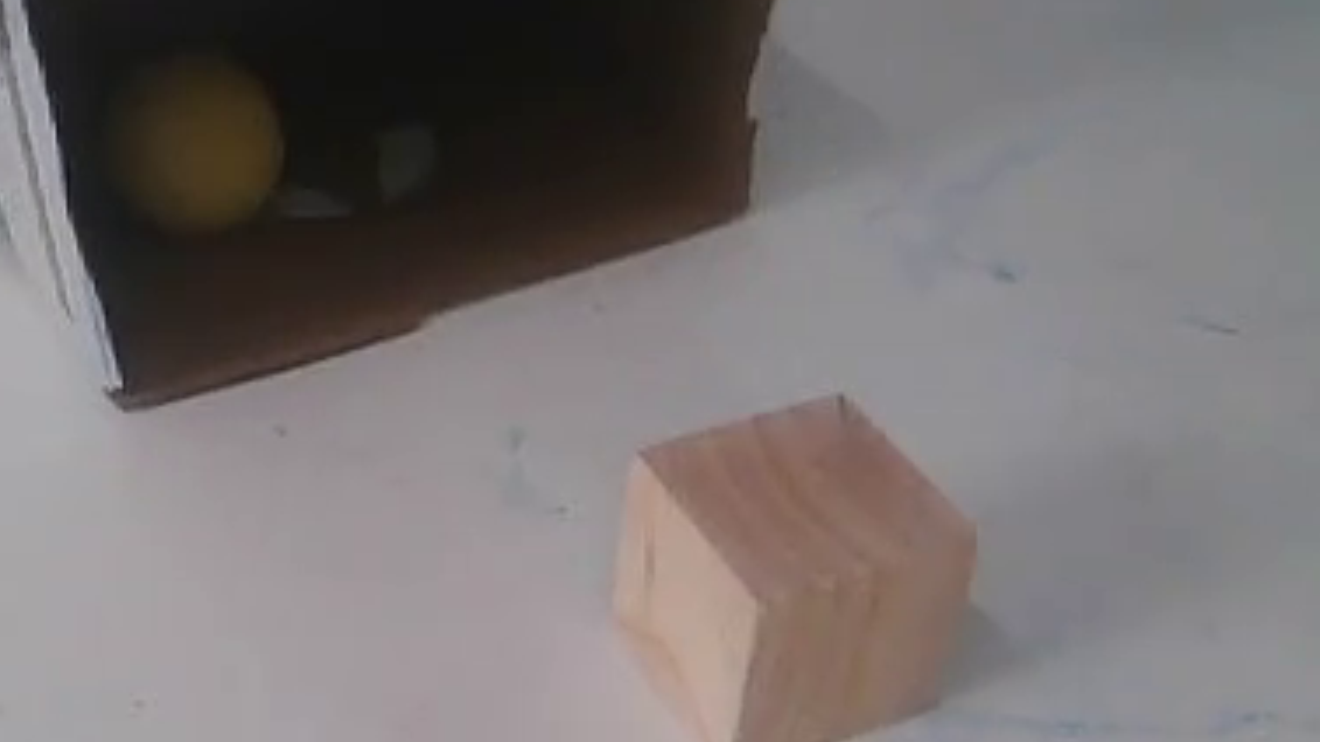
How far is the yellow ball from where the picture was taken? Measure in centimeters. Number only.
53.1
